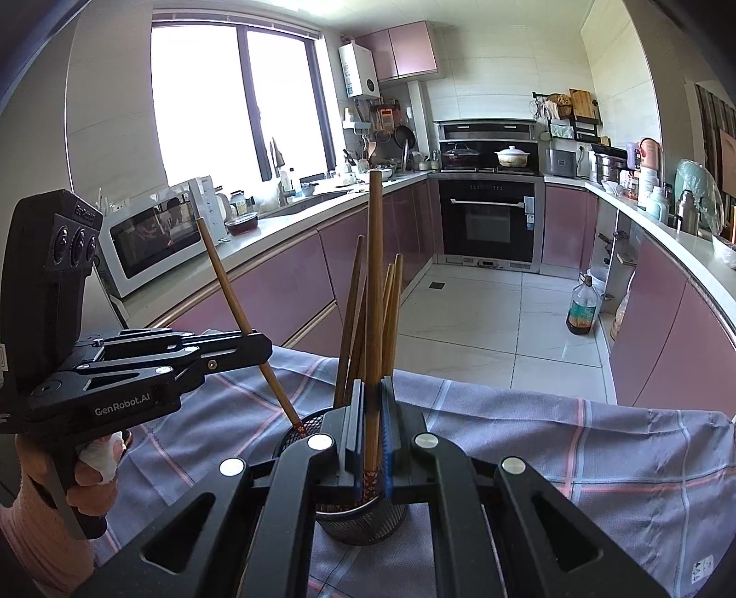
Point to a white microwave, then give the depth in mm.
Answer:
(147,239), 621 mm

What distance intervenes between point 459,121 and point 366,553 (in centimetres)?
276.8

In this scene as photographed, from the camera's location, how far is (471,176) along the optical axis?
184.4 cm

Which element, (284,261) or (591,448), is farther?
(284,261)

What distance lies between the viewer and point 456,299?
187.2cm

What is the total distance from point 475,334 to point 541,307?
0.561 metres

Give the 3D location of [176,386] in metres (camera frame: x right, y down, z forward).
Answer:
(-0.079, 0.028, 0.093)

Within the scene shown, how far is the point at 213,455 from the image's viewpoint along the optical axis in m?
0.272

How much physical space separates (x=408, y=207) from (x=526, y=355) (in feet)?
3.885

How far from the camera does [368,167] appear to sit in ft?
6.624

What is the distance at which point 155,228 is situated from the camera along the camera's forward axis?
629 millimetres

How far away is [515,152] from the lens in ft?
5.593

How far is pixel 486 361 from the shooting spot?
1338mm

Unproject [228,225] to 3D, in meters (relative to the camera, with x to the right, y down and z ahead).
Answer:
(-0.539, -0.356, 0.939)

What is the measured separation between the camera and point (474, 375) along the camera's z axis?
1.280 m

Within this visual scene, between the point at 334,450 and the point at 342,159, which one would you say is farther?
the point at 342,159

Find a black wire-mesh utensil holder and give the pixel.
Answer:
(364,518)

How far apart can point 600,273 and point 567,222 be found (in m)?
0.566
